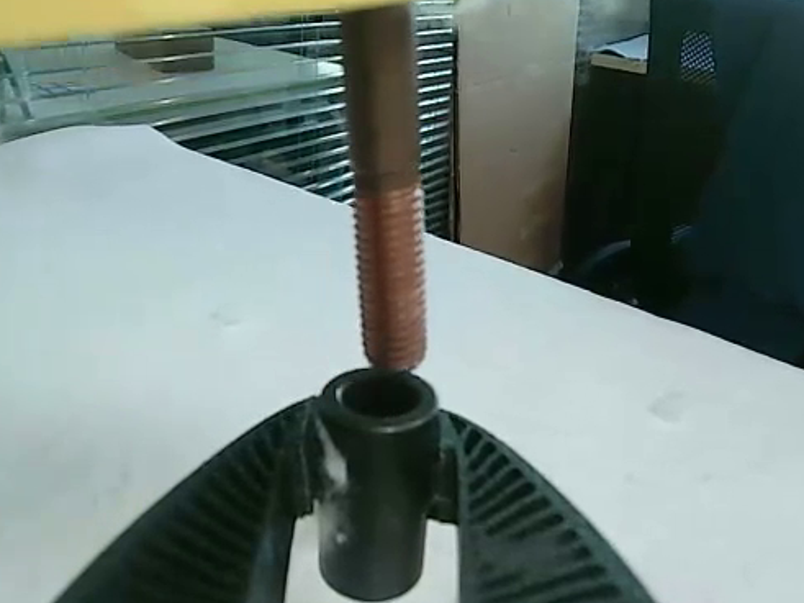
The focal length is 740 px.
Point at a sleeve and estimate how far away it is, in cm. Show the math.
Pixel: (379, 502)
Opposite edges: (373, 369), (381, 600)
Size in the image = √((381 − 373)² + (600 − 369)²) = 231 px
Actual size ≈ 4.1 cm
Distance = focal length × actual size / size in the image = 740 × 4.1 / 231 = 13.1 cm
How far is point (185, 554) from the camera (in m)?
0.094
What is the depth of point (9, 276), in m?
0.443
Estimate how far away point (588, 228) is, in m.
1.592
